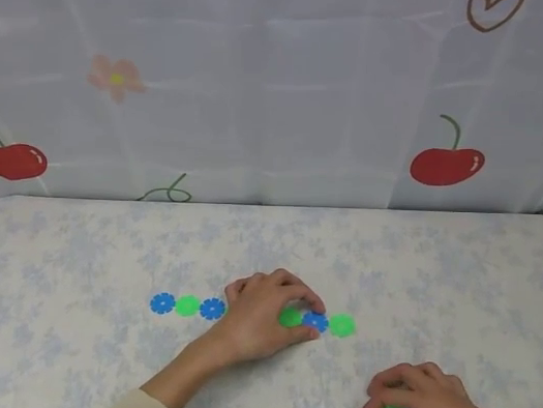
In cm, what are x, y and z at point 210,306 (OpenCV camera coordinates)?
(-7.9, 14.7, 63.3)

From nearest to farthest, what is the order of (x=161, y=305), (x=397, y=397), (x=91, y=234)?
(x=397, y=397) < (x=161, y=305) < (x=91, y=234)

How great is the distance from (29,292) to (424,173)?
57.0 centimetres

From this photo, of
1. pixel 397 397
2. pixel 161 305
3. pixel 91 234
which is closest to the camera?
pixel 397 397

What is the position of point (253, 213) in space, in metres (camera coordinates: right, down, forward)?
(-0.028, 0.016, 0.735)

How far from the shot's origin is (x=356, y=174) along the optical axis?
699mm

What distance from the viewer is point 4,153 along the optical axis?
69.7cm

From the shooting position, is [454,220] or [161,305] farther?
[454,220]

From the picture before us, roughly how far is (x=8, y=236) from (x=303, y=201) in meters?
0.443

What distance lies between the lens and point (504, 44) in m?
0.531

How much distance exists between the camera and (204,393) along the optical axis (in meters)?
0.558

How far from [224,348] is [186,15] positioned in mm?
382

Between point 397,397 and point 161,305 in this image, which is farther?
point 161,305

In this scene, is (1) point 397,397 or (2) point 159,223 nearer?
(1) point 397,397

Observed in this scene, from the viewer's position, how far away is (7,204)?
2.483ft

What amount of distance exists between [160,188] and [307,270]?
0.873ft

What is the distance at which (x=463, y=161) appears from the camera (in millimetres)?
676

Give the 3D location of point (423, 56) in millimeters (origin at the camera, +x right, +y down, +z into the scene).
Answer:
(163, -177, 542)

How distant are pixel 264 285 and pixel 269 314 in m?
0.047

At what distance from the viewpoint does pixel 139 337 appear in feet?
1.983

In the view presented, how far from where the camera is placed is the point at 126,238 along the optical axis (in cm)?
71.4

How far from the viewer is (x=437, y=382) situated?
507 mm

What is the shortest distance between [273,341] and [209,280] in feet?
0.528
